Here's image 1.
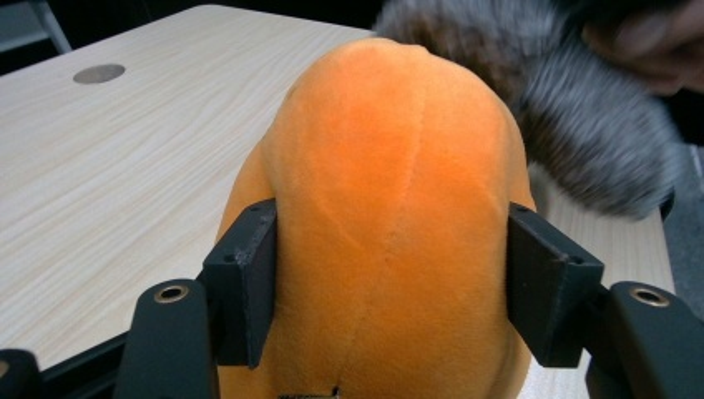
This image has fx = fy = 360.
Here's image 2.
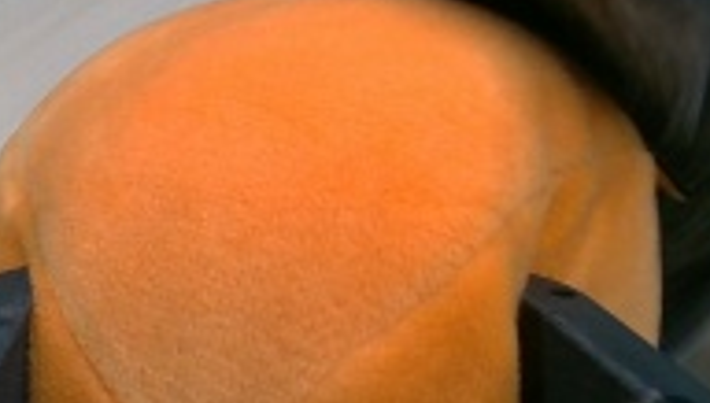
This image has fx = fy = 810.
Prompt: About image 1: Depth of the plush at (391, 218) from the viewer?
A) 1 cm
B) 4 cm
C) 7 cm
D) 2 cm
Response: C

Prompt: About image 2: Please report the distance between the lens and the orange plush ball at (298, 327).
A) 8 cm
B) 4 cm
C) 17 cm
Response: A

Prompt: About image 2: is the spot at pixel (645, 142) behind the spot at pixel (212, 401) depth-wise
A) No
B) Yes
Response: B

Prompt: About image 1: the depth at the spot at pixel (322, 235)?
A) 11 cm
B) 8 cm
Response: B

